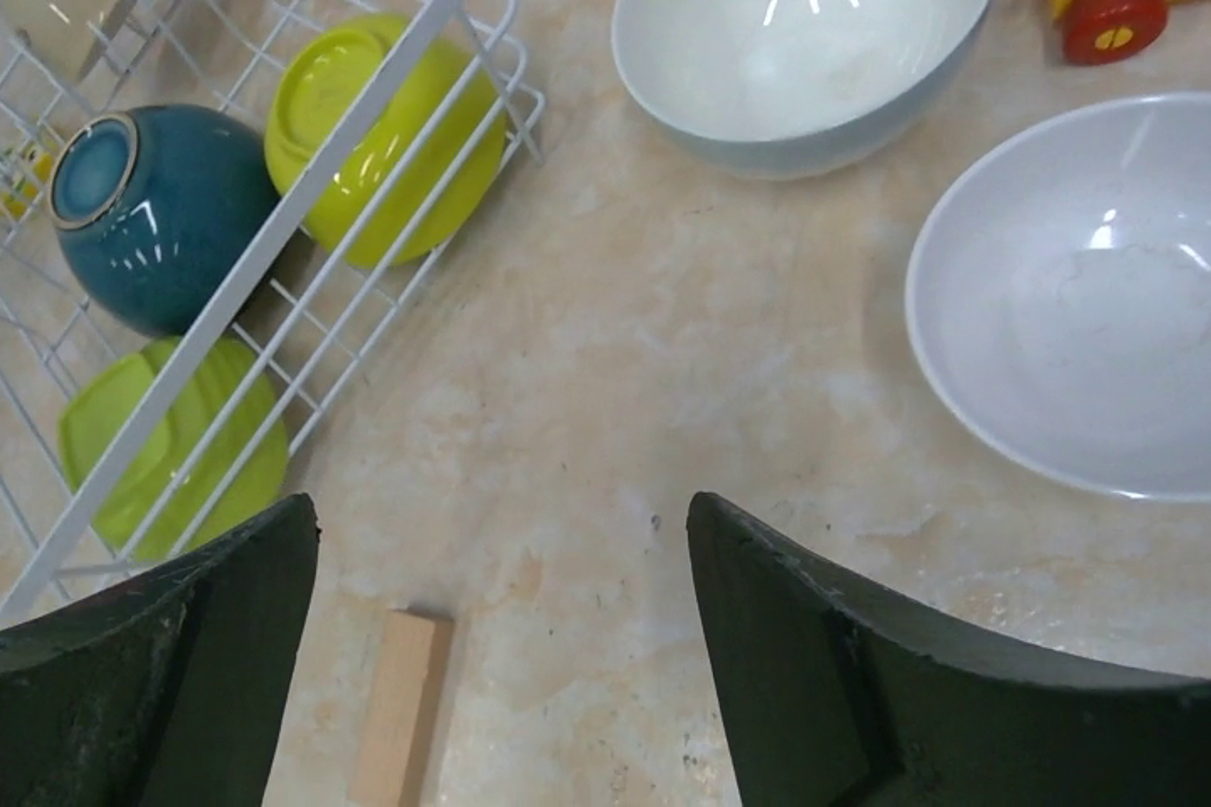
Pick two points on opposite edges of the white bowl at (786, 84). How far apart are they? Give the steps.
True span ≈ 9.9 cm
Edge pixels: (628, 89), (944, 89)
Apparent span = 944 - 628 = 316 px
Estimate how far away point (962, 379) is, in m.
0.227
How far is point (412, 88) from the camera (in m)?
0.286
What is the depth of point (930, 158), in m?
0.265
